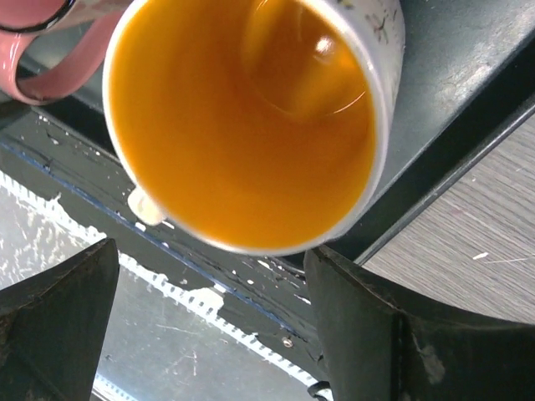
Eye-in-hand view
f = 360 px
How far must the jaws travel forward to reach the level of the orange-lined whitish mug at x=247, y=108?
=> 7.9 cm
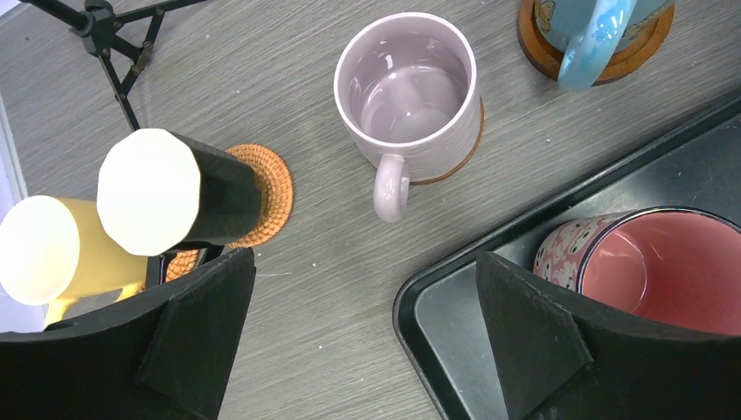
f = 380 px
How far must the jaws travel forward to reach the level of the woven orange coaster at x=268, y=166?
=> 17.6 cm
